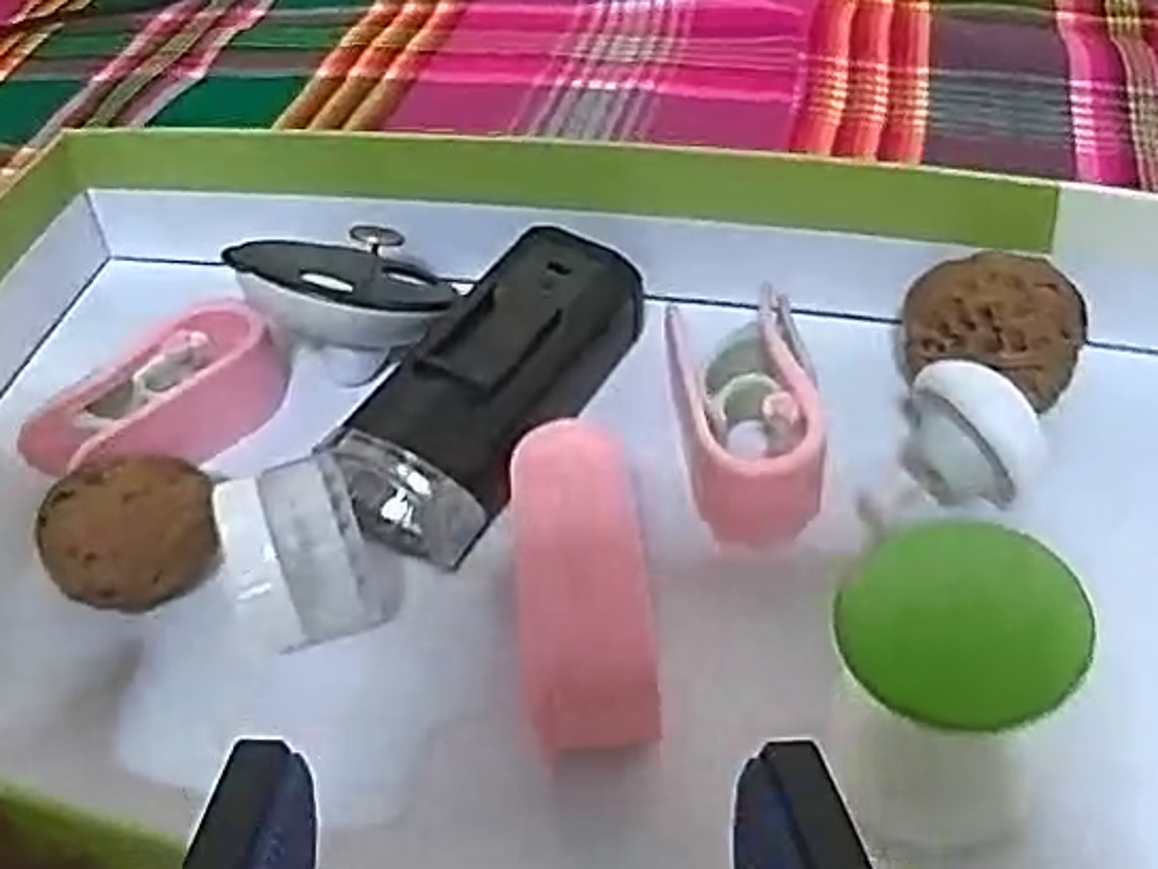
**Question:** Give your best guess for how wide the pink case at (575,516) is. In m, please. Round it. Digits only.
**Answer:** 0.02

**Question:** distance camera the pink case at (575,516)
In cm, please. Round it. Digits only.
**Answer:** 18

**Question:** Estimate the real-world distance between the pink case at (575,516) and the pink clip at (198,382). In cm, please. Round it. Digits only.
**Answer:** 8

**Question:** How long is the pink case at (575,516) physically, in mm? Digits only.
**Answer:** 48

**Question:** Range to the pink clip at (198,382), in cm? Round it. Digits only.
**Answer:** 22

